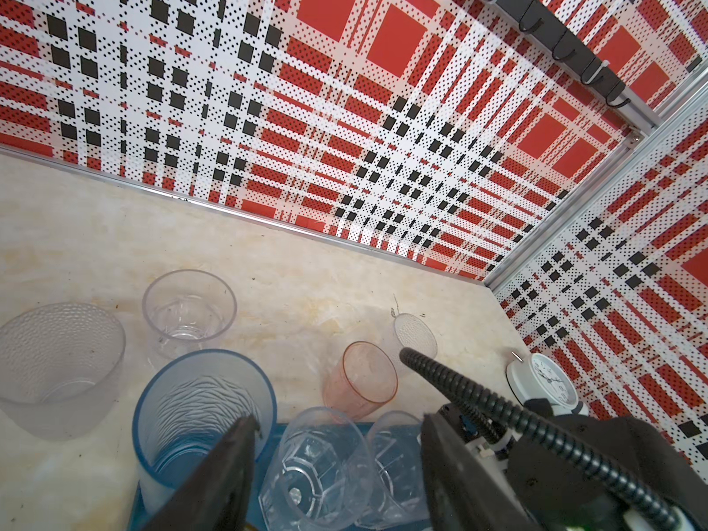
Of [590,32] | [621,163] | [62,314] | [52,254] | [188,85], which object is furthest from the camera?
[621,163]

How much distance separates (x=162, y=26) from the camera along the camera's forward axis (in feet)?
1.249

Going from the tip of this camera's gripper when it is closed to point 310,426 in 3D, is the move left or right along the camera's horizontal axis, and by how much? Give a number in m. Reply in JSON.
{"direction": "left", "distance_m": 0.036}

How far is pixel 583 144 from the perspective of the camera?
659 millimetres

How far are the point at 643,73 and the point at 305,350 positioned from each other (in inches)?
29.92

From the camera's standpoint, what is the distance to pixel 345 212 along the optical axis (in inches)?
26.41

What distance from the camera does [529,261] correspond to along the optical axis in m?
0.834

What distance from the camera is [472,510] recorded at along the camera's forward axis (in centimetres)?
6.4

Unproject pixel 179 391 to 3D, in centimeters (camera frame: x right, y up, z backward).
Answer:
(-12.5, -8.5, -20.6)

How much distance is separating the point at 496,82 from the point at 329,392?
0.553 m

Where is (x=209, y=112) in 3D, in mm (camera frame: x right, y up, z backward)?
(-236, 232, -468)

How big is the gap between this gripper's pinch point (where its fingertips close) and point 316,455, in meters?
0.252

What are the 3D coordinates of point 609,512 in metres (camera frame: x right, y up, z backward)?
(0.111, -0.101, -0.138)

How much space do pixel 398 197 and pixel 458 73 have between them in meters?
0.241

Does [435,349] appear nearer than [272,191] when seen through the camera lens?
Yes

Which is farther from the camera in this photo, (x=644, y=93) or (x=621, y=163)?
(x=621, y=163)

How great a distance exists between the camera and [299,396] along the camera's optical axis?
37.4 cm

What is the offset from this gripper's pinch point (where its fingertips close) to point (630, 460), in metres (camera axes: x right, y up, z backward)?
(0.134, -0.036, -0.052)

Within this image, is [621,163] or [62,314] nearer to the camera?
[62,314]

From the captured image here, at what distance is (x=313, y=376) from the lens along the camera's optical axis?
40.3cm

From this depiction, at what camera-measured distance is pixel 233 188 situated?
57.0 cm

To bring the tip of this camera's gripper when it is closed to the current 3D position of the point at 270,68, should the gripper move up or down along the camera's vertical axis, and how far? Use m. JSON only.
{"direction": "up", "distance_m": 0.331}

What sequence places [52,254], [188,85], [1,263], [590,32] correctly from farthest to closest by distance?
[590,32] > [188,85] > [52,254] > [1,263]

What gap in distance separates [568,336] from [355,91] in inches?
27.27

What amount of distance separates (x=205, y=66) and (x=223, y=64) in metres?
0.026

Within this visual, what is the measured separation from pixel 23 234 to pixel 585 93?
903 millimetres

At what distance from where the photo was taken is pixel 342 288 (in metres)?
0.550
